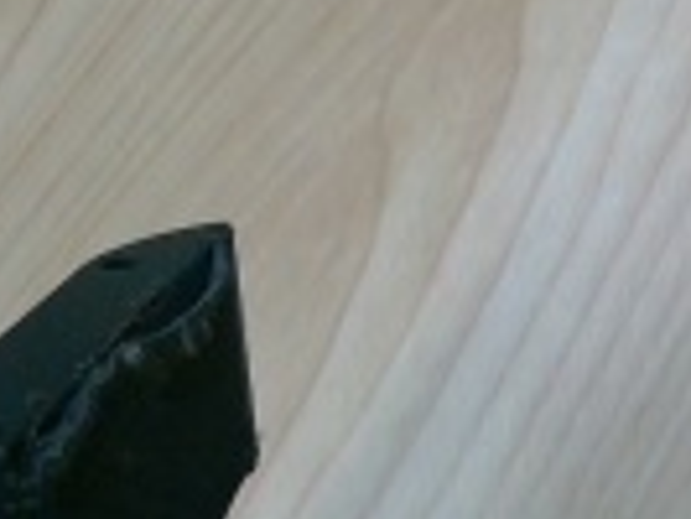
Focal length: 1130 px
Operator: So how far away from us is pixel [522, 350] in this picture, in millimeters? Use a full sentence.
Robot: From the viewpoint of this photo, pixel [522, 350] is 170 mm away.
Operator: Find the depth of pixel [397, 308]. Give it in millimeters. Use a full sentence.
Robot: The z-distance from the camera to pixel [397, 308] is 183 mm.
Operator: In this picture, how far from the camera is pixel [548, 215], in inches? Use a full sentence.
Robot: Pixel [548, 215] is at a depth of 7.0 in.
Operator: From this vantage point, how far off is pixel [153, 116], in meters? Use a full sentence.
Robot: From where the picture was taken, pixel [153, 116] is about 0.228 m away.
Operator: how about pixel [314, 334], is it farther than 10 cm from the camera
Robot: yes
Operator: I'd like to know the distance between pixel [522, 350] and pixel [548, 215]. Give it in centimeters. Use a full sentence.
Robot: A straight line from pixel [522, 350] to pixel [548, 215] would be 2.3 cm long.
